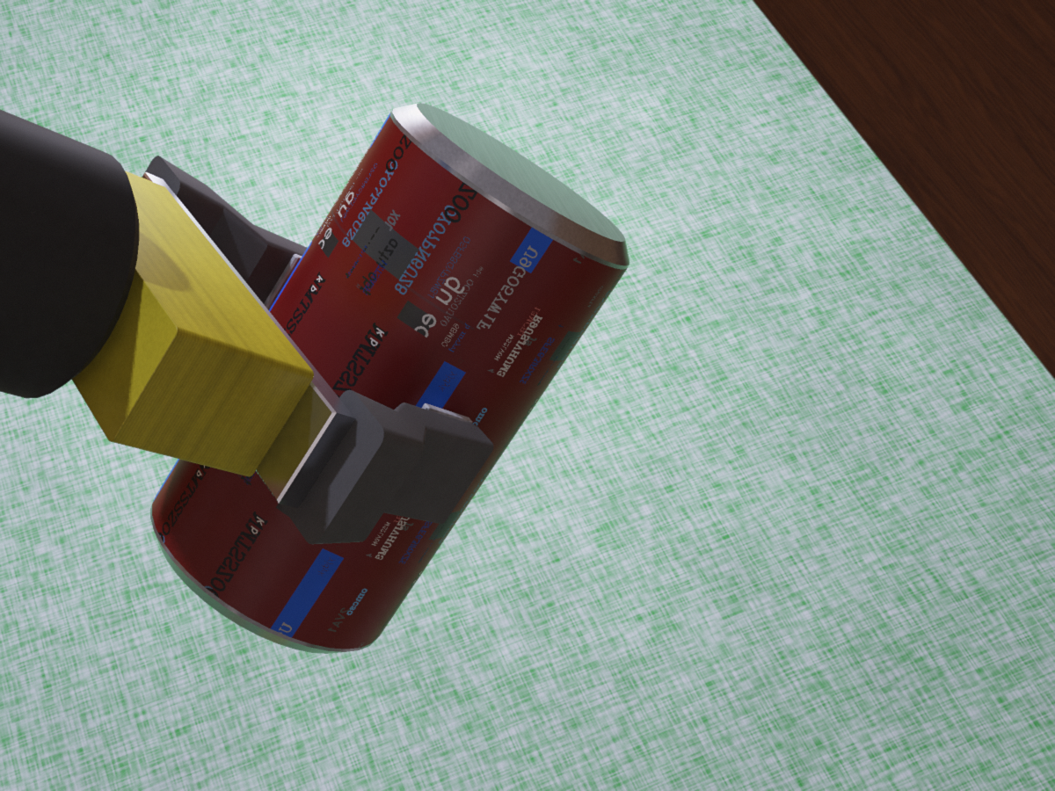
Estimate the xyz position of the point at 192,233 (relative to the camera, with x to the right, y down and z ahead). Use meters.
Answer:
(-0.074, -0.036, 0.340)

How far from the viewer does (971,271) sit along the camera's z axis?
2.105m

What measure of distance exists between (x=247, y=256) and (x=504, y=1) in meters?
0.638

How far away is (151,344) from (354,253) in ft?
0.222

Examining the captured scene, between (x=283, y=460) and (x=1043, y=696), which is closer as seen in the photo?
(x=283, y=460)

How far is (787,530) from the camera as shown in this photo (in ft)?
2.436

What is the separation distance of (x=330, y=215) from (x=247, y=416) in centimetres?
7.2

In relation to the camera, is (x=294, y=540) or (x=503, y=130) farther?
(x=503, y=130)

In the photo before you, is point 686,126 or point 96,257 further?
point 686,126

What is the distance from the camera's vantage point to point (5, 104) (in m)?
0.918

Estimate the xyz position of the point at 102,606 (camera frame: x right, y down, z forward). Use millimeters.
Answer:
(-197, 98, 716)

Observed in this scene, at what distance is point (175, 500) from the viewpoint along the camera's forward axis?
36.6cm

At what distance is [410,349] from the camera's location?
33.9 cm

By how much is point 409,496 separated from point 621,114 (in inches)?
24.32

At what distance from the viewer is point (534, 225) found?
1.089ft

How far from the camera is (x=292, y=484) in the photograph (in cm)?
30.4

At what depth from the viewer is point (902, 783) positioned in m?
0.666
